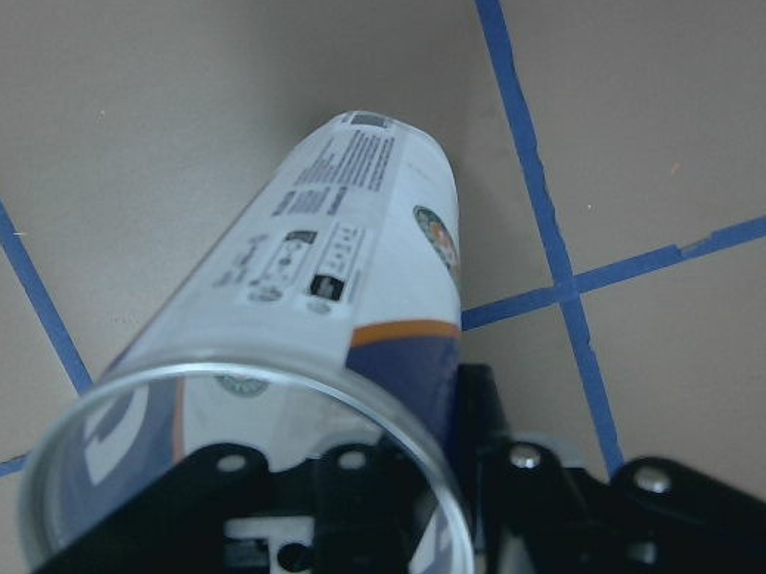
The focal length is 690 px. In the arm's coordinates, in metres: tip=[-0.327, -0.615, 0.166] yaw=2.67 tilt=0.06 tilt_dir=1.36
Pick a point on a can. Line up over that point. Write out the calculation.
Can: pixel (307, 340)
Where the gripper would land: (450, 405)
Error right in the picture ~ -0.030 m
Error up in the picture ~ 0.023 m
Picture right, in the arm's axes = (cos(yaw), sin(yaw)) = (cos(2.67), sin(2.67)) = (-0.891, 0.454)
Picture up, in the arm's axes = (-sin(yaw), cos(yaw)) = (-0.454, -0.891)
Move = error right * picture right + error up * picture up = -0.030 * (-0.891, 0.454) + 0.023 * (-0.454, -0.891) = (0.016, -0.034) m
Goal = tip + move = (-0.327, -0.615) + (0.016, -0.034) = (-0.311, -0.649) m
Distance to move = sqrt(0.016**2 + (-0.034)**2) = 0.038 m
Lined up to begin with (within 0.02 m)? 0.038 >= 0.02, so no
